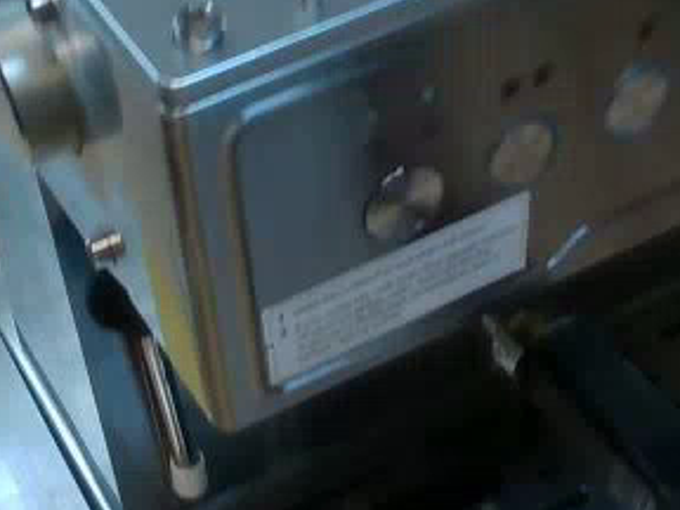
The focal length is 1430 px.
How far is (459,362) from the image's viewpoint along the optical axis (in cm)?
55.5

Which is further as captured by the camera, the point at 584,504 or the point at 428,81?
the point at 584,504

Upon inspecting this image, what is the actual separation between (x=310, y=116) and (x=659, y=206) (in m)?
0.120

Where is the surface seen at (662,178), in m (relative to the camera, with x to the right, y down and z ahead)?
(0.077, -0.018, 0.358)

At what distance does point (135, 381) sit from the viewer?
470mm

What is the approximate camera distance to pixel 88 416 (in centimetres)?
51.4

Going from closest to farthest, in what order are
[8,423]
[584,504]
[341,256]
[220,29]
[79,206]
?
1. [220,29]
2. [341,256]
3. [79,206]
4. [584,504]
5. [8,423]

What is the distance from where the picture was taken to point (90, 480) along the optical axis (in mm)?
542

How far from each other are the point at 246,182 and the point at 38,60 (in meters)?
0.072

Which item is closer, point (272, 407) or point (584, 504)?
point (272, 407)

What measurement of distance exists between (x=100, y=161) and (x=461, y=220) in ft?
0.276

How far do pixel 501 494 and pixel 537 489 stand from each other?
13 mm

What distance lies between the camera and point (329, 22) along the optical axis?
0.889ft

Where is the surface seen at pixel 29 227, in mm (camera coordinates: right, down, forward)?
(-101, -9, 463)

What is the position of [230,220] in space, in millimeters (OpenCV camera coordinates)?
(-22, -7, 288)

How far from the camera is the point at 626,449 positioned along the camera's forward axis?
36.0cm

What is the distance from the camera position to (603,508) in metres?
0.519

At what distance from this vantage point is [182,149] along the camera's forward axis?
10.69 inches

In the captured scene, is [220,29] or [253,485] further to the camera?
[253,485]

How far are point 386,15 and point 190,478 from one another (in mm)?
259

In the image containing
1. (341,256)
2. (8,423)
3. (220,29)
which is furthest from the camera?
(8,423)

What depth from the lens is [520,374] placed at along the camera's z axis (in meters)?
0.391

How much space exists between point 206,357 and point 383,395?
23.3 centimetres
